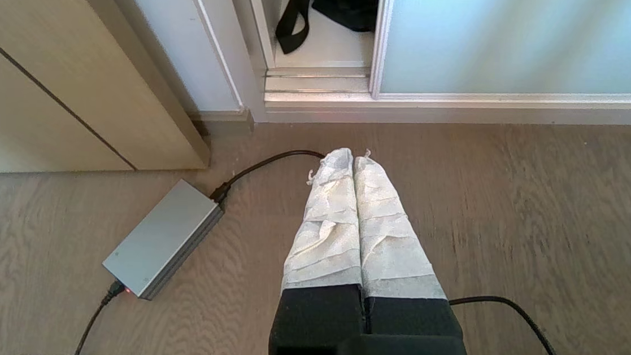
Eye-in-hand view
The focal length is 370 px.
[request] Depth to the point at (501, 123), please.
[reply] 834 mm
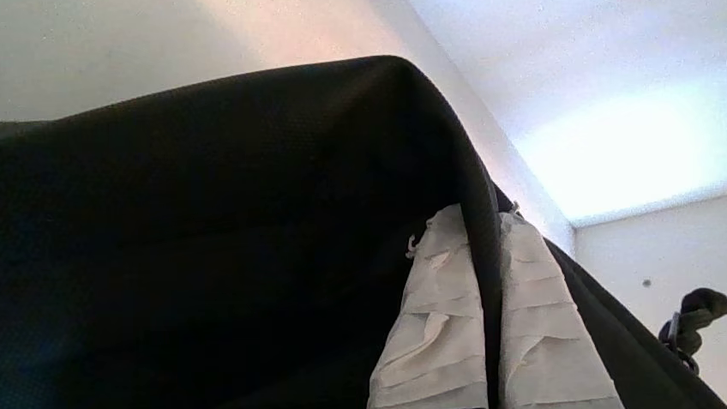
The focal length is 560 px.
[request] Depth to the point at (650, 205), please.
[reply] 778 mm
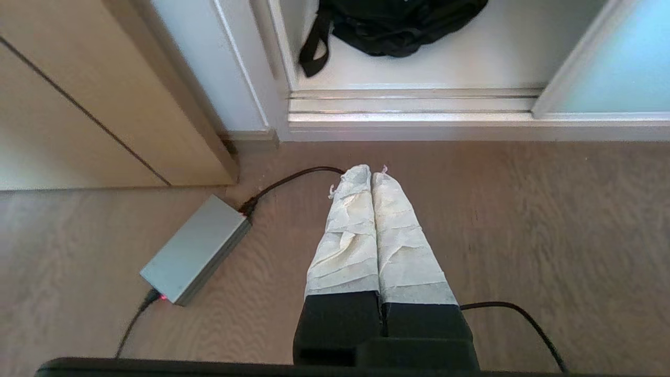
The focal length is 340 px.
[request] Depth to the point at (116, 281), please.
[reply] 740 mm
